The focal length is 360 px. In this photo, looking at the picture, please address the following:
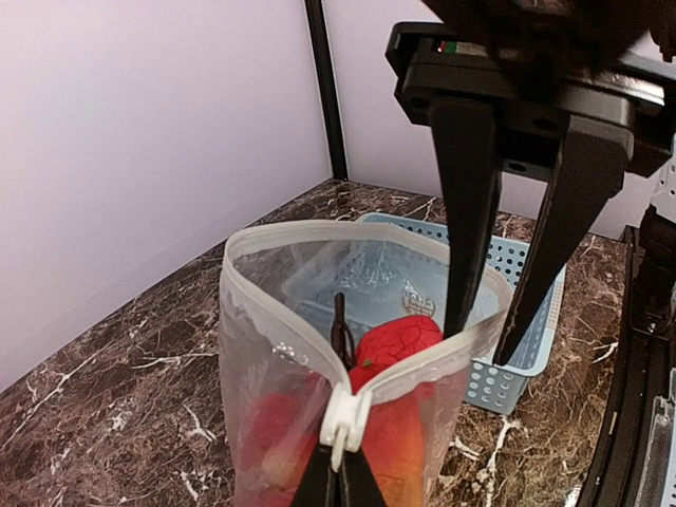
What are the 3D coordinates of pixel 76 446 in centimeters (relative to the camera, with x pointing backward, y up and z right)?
(-33.6, -24.1, -31.9)

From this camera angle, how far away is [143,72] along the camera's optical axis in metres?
0.533

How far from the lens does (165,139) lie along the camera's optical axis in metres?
0.605

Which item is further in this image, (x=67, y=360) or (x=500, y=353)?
(x=67, y=360)

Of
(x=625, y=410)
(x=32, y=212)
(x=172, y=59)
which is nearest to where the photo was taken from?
(x=625, y=410)

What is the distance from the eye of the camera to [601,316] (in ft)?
1.274

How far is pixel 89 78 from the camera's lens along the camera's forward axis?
0.464m

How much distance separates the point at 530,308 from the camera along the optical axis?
0.096 meters

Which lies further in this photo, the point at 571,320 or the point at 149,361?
the point at 149,361

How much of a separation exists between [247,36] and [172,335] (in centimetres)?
61.7

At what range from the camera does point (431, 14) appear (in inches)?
24.14

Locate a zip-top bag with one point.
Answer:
(268, 408)

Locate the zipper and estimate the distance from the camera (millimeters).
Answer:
(342, 416), 79 millimeters

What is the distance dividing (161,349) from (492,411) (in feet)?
1.444

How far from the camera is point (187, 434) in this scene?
35.2 cm

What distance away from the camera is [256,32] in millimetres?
681

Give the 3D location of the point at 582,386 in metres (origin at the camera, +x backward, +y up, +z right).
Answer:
(-0.315, -0.145, 0.281)

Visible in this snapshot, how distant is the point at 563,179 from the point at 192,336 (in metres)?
0.505
